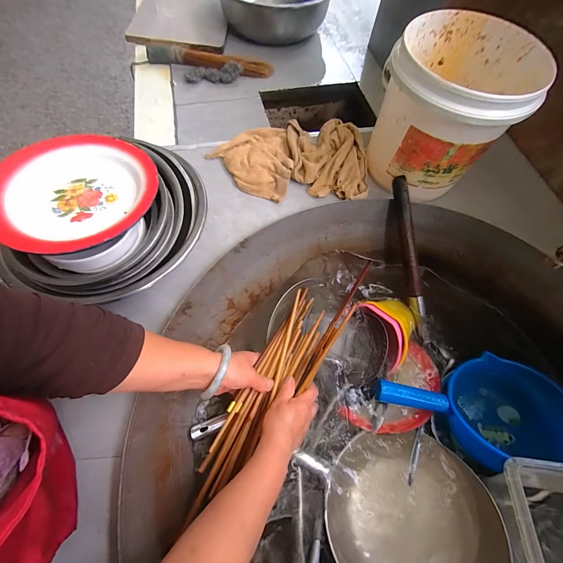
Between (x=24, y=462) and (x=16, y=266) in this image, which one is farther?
(x=16, y=266)

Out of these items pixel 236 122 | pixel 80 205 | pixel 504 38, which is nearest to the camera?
pixel 80 205

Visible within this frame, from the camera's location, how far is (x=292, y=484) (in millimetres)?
396

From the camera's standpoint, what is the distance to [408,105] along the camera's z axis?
1.293ft

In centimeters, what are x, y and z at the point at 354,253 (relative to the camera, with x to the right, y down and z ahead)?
(14.7, -5.7, 55.3)

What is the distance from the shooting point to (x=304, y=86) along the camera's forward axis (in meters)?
0.750

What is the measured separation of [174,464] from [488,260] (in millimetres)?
630

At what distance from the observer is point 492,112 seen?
0.351m

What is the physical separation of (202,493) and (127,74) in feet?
7.426

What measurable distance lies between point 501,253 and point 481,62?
0.328 metres

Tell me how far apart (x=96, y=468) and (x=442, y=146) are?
638 mm

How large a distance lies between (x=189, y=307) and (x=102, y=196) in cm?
18.5

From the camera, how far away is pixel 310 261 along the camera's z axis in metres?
0.543

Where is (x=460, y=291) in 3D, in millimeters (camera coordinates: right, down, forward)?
(369, 20, 560)

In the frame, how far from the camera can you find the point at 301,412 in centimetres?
39.6

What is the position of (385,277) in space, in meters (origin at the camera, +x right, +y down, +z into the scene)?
(0.221, -0.009, 0.581)

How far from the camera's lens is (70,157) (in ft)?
1.222

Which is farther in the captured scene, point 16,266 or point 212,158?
point 212,158

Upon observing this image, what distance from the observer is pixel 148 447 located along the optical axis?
0.348 metres

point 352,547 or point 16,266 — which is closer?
point 16,266

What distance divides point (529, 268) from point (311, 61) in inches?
30.43

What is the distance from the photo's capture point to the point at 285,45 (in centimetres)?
82.6

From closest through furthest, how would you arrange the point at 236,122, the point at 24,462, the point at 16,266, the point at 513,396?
1. the point at 24,462
2. the point at 16,266
3. the point at 513,396
4. the point at 236,122
